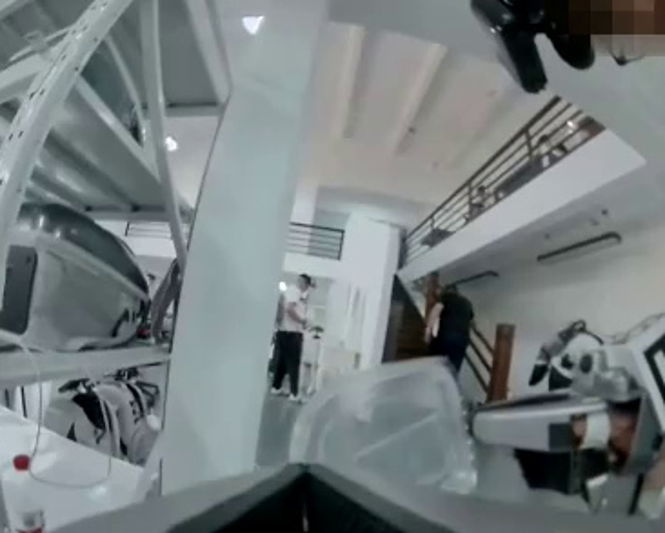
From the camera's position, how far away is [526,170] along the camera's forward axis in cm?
348.4

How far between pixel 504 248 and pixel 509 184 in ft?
3.07

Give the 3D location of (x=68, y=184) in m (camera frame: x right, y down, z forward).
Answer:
(-0.787, -0.304, 0.632)

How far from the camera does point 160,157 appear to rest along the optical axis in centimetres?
54.3

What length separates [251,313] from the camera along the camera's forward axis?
0.61m

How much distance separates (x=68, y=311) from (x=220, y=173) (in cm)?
49.2

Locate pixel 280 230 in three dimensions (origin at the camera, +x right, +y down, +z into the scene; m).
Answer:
(-0.126, -0.092, 0.682)

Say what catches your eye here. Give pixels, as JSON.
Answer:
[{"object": "container", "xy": [391, 426]}]

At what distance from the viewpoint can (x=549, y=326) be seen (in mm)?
3583

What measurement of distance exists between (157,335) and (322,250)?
243.59 inches

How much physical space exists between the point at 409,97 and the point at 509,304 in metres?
4.59

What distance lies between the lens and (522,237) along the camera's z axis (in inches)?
139.99

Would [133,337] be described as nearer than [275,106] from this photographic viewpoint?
Yes

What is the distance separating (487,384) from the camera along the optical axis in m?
3.11

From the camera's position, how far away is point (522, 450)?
0.517 ft

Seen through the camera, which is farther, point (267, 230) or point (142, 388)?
point (142, 388)

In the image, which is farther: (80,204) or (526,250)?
(526,250)

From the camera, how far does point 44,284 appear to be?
1.053 feet
